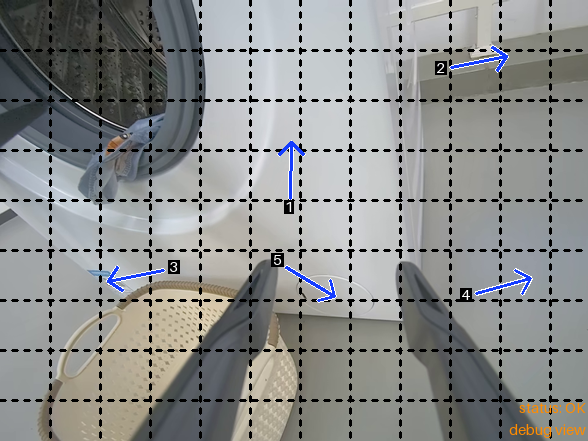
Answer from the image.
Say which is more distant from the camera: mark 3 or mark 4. Mark 3
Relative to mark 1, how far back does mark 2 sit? 19.1 inches
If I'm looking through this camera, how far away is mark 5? 15.5 inches
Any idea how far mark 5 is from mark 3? 16.8 inches
